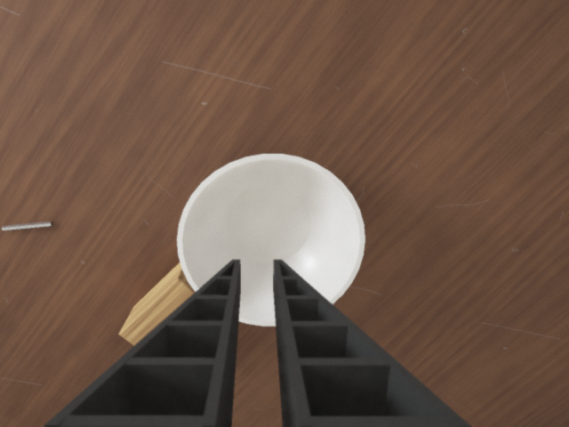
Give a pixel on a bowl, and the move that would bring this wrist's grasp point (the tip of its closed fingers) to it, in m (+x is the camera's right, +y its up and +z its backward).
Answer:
[270, 228], offset (0.001, 0.014, -0.104)

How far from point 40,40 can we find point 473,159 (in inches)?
11.00

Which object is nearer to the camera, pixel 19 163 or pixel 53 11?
pixel 53 11

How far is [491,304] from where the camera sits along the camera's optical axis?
28.4cm

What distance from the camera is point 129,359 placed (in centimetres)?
6.9

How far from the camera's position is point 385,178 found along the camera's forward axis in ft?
0.801

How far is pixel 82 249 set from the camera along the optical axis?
24.2 centimetres

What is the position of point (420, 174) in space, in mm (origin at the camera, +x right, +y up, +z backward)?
(90, 26, -246)

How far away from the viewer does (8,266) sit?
0.793 feet

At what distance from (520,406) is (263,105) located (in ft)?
1.082

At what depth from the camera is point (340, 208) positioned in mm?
223

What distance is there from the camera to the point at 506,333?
29.4 centimetres

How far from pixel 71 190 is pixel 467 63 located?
264mm

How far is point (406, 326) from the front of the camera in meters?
0.285

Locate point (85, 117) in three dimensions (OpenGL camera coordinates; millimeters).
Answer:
(-125, 60, -214)

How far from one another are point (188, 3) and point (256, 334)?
0.231 m
